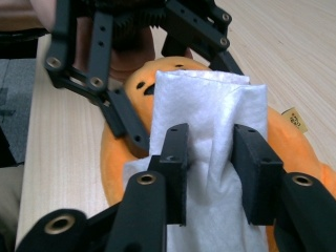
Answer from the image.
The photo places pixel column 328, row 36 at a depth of 13 inches.
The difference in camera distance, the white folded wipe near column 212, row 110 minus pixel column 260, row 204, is 1 inch.
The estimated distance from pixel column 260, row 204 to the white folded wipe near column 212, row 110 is 2 inches.
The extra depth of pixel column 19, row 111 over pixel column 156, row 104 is 45 inches.
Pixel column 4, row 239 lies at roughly 10 inches from the camera.
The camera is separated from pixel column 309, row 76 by 11 inches.
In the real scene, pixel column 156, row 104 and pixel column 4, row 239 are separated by 10 inches, point to point.
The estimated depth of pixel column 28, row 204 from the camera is 7 inches.
